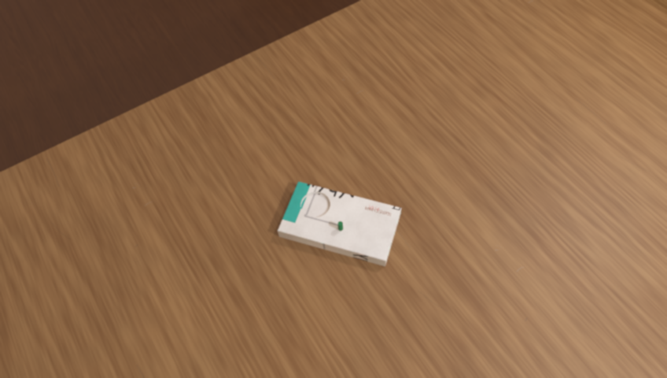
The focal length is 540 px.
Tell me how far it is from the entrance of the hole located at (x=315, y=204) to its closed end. 3 mm
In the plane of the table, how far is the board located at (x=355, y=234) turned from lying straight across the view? 18 deg
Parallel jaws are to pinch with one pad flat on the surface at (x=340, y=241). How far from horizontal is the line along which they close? 90 deg
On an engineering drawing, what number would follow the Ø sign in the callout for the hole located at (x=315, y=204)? 25 mm
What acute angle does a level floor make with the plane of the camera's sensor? 31 deg
